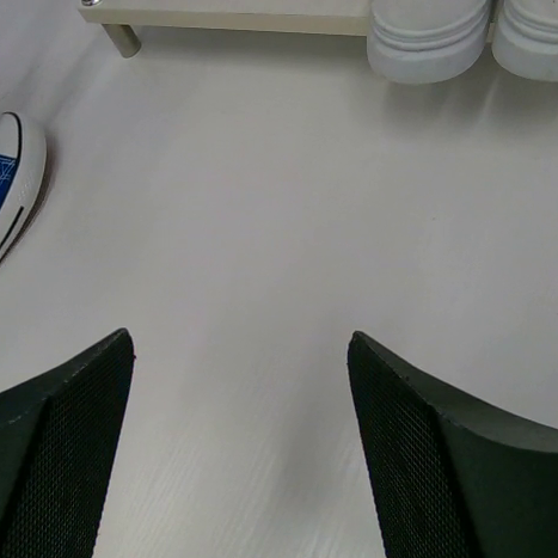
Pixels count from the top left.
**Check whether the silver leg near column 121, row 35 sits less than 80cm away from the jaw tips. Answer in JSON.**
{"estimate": true}

